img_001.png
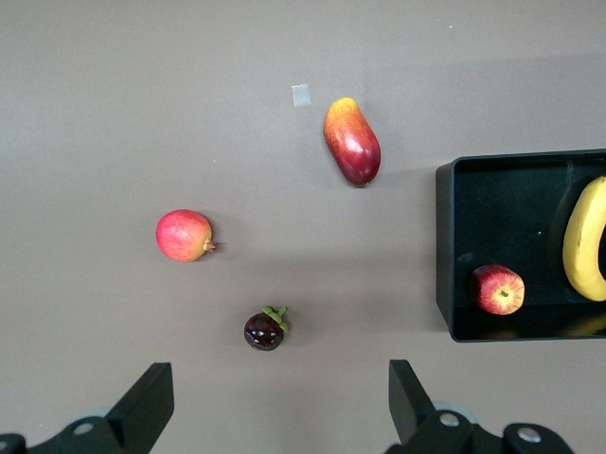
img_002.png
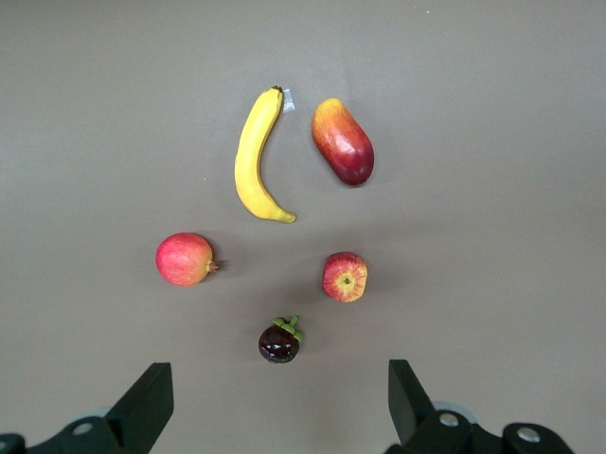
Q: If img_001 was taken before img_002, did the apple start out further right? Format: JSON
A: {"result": "yes"}
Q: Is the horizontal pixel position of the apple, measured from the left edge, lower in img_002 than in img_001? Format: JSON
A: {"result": "yes"}
